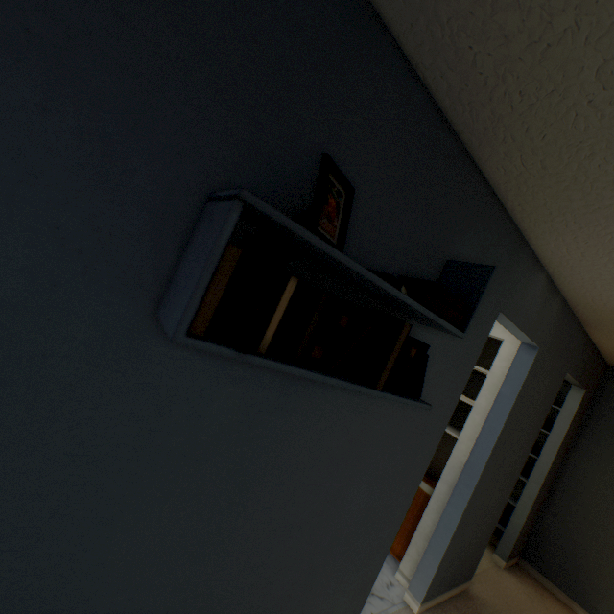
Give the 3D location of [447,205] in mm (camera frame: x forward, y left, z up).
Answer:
(1225, -561, 404)

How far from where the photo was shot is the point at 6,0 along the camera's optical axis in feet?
1.61

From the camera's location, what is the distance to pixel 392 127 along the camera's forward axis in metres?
0.98

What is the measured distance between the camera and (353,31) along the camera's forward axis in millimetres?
823

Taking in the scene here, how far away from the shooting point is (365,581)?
1.65 meters

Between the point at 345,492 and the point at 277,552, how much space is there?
35 centimetres

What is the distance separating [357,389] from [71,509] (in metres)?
0.77

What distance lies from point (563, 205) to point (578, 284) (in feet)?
3.03

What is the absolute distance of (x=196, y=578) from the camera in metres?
1.01

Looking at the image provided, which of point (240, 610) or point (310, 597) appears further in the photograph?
point (310, 597)

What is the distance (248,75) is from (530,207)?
132 cm

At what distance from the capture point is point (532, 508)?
3334mm

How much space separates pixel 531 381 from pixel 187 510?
243 cm

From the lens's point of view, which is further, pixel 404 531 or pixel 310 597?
pixel 404 531

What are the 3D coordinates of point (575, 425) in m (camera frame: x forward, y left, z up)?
(3.42, -2.99, -1.32)

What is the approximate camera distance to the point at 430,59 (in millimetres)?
911

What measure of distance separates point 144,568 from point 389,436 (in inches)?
39.9

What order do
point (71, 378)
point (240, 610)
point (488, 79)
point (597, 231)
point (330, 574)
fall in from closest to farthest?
point (71, 378)
point (488, 79)
point (240, 610)
point (597, 231)
point (330, 574)

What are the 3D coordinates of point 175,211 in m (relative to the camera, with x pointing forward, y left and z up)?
(0.70, 0.30, 0.22)

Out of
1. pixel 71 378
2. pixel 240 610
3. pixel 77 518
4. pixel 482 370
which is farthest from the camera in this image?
pixel 482 370

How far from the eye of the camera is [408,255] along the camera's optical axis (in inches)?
46.2

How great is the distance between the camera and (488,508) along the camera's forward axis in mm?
2498
